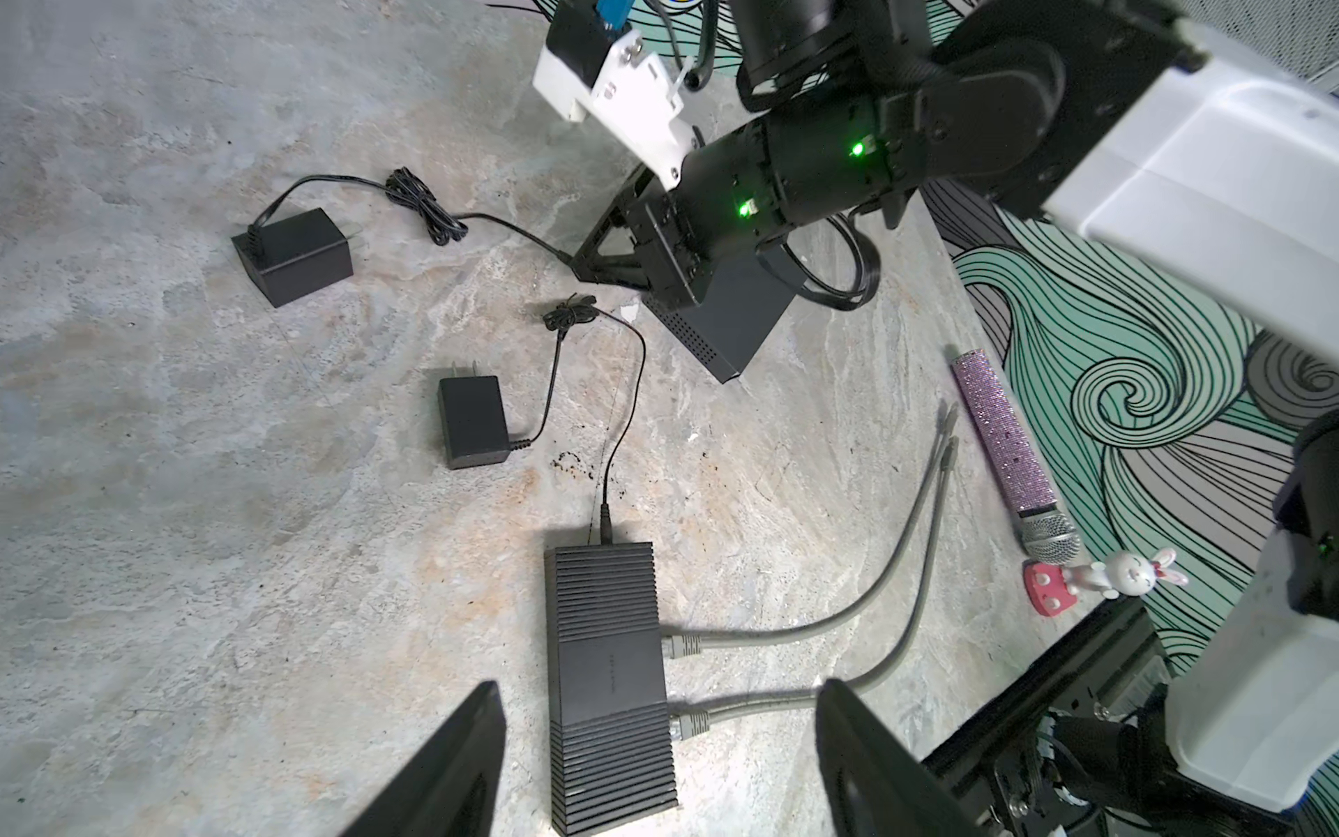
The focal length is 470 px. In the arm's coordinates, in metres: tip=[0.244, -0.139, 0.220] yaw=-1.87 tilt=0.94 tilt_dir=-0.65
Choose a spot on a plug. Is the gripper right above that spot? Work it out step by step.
Plug: pixel (295, 251)
Going straight down, the gripper lands at: (498, 664)
Gap right in the picture: about -0.140 m
Gap up in the picture: about 0.204 m
Picture right, in the arm's axes = (cos(yaw), sin(yaw)) = (cos(-1.87), sin(-1.87)) = (-0.295, -0.956)
Picture up, in the arm's axes = (-sin(yaw), cos(yaw)) = (0.956, -0.295)
Move = gap right * picture right + gap up * picture up = -0.140 * (-0.295, -0.956) + 0.204 * (0.956, -0.295) = (0.236, 0.074) m
New position = tip + move = (0.244, -0.139) + (0.236, 0.074) = (0.480, -0.065) m
Distance to move = sqrt(0.236^2 + 0.074^2) = 0.247 m
Lined up (within 0.02 m)? 0.247 >= 0.02, so no
